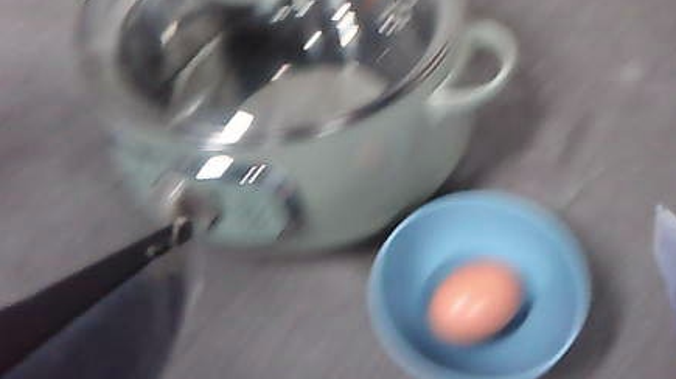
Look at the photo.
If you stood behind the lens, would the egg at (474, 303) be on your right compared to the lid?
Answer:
Yes
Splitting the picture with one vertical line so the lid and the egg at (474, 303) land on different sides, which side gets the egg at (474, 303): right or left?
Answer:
Right
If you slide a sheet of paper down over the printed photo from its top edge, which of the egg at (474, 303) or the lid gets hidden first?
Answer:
The lid
